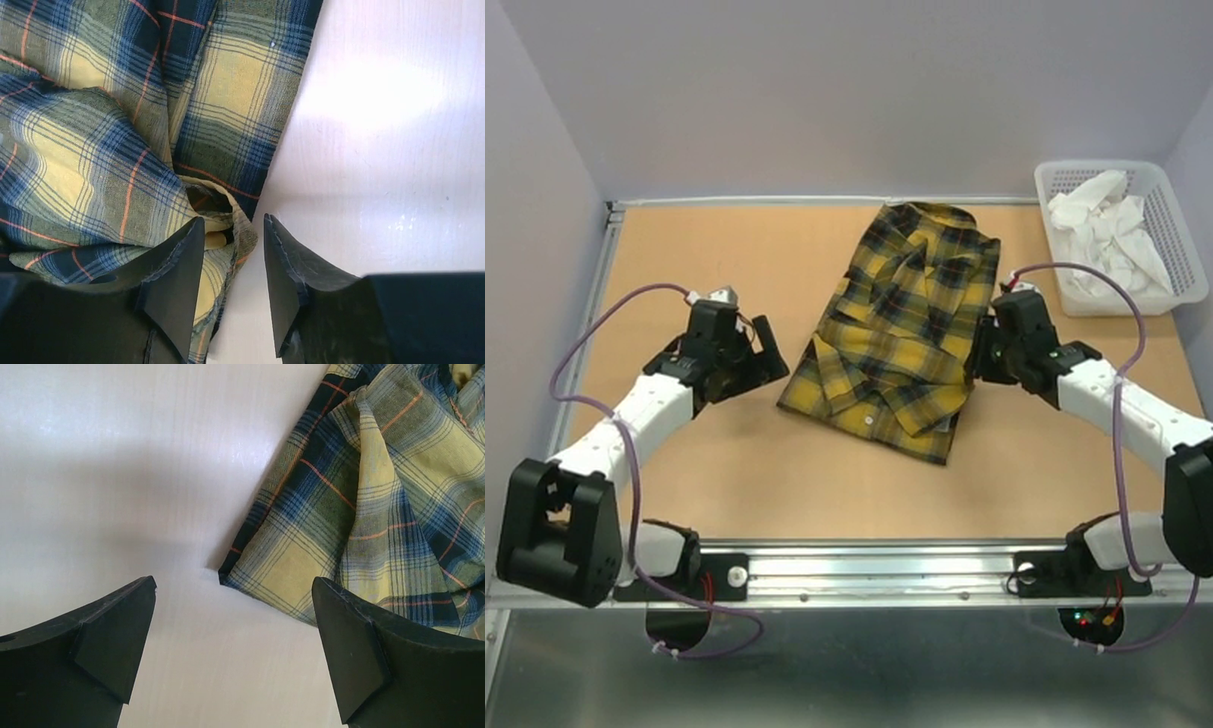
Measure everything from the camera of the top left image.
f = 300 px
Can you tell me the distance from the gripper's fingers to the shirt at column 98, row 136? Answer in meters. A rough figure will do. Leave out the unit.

0.09

